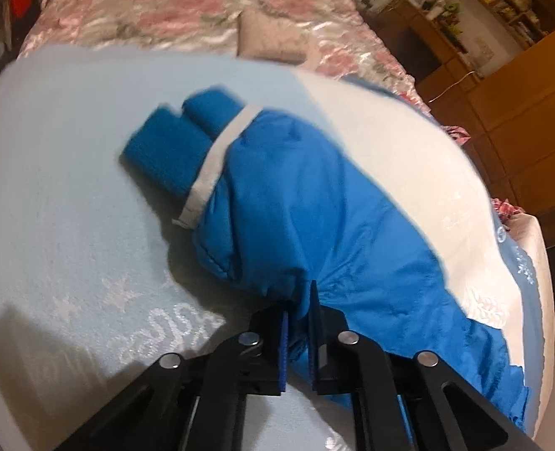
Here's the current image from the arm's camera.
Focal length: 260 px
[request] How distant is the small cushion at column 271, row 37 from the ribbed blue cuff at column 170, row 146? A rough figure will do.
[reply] Approximately 80 centimeters.
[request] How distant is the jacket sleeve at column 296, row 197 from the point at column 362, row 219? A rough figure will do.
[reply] Approximately 5 centimeters.
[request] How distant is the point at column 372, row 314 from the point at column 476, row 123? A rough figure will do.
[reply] Approximately 213 centimeters.
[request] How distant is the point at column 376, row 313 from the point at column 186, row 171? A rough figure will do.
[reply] Approximately 13 centimeters.
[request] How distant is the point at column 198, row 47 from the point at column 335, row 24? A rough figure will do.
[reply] Approximately 84 centimeters.
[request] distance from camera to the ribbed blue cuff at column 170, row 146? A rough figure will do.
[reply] Approximately 10 centimeters.
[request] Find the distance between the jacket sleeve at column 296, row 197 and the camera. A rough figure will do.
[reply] Approximately 10 centimeters.
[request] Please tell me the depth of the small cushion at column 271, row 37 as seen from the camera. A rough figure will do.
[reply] Approximately 67 centimeters.
